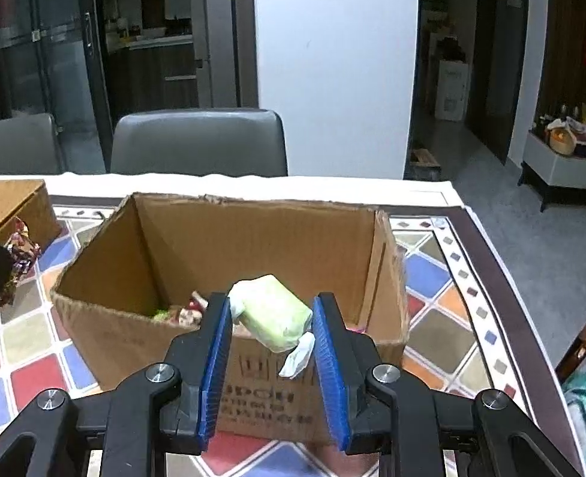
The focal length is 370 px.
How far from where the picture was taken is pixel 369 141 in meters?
1.38

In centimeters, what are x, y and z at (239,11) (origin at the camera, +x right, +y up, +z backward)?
(-18.0, 78.7, -110.9)

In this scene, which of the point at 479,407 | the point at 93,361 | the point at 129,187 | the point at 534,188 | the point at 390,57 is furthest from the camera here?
the point at 534,188

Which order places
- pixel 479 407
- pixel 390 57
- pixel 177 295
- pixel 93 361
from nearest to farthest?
pixel 479 407 → pixel 93 361 → pixel 177 295 → pixel 390 57

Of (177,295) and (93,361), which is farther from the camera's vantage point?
(177,295)

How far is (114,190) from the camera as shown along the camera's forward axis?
0.63m

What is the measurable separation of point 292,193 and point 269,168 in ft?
0.31

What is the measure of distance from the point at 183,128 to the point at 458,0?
133.86 inches

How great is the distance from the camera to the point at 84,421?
0.06m

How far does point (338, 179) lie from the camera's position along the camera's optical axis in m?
0.66

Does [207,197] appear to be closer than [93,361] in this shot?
No

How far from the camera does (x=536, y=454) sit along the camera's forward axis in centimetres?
5.3

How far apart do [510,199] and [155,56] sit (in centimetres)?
313.5

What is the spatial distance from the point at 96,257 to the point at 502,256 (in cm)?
176.6

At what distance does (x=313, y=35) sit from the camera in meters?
1.15

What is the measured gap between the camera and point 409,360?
1.128 feet

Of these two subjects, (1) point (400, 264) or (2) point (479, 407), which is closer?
(2) point (479, 407)

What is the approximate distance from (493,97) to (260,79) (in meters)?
2.28

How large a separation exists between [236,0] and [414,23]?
2.080 feet

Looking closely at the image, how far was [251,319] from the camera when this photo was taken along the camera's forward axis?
11.5cm

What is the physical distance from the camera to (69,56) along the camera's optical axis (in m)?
1.31

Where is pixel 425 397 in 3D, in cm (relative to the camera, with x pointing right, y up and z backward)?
(2.9, -3.5, -7.1)

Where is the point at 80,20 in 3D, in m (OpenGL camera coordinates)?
(-0.927, 0.934, -1.212)
